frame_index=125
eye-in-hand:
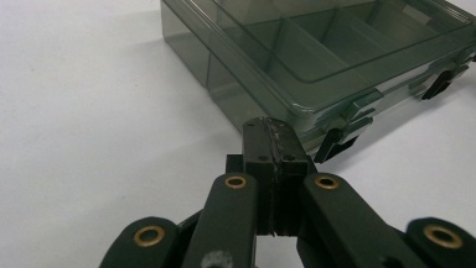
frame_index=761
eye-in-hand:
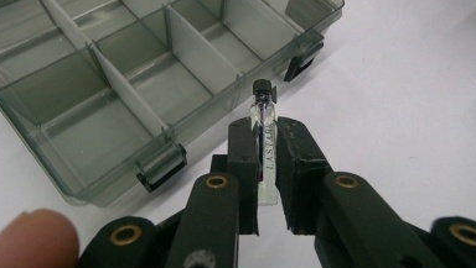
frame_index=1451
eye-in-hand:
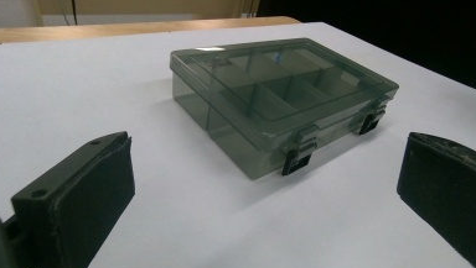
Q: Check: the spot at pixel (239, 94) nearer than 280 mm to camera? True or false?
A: True
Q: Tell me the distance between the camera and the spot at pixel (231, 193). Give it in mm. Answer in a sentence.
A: The spot at pixel (231, 193) sits about 189 mm away.
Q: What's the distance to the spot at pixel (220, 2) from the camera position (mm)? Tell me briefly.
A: Around 1762 mm.
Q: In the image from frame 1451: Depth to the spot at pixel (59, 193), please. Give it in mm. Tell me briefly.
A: Close to 57 mm.
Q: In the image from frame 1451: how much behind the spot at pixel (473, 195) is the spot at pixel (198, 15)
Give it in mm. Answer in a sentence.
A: My estimate is 1659 mm.
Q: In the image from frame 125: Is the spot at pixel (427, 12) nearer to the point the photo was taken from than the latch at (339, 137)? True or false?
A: False
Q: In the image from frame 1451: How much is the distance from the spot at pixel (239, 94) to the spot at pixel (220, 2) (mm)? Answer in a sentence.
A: That's roughly 1767 mm.
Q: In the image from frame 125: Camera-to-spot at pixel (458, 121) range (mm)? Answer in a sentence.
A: I'd say 194 mm.
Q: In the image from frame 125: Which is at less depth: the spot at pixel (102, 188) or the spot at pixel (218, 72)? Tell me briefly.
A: Going with the spot at pixel (102, 188).
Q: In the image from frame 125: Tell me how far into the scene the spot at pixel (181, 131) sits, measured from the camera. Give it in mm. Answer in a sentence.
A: It's about 144 mm away.
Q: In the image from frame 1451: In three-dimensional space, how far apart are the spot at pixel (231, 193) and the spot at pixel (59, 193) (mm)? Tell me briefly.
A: Close to 139 mm.
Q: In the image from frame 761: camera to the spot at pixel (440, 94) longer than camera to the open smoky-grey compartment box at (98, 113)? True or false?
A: True
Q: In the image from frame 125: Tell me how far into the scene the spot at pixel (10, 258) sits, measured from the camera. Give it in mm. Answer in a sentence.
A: Its depth is about 94 mm.
